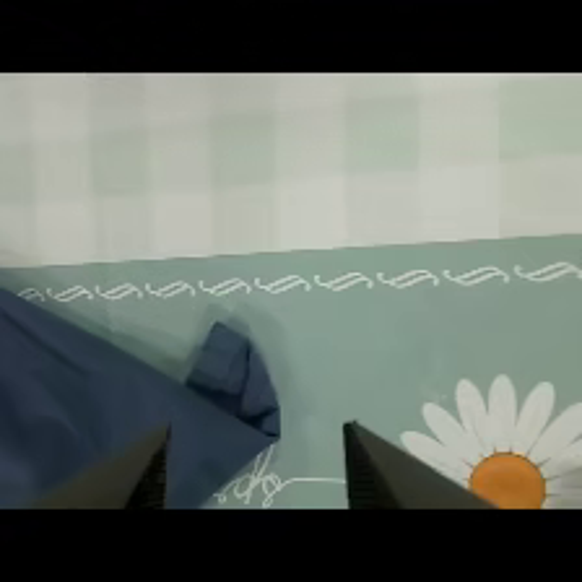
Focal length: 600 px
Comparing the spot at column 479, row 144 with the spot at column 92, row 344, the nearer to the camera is the spot at column 479, row 144.
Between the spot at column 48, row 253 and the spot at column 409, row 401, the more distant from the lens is the spot at column 48, row 253.
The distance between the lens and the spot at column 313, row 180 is 336 millimetres.
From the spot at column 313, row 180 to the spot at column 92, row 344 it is 169 millimetres.
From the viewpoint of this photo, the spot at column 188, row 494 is 360 millimetres away.
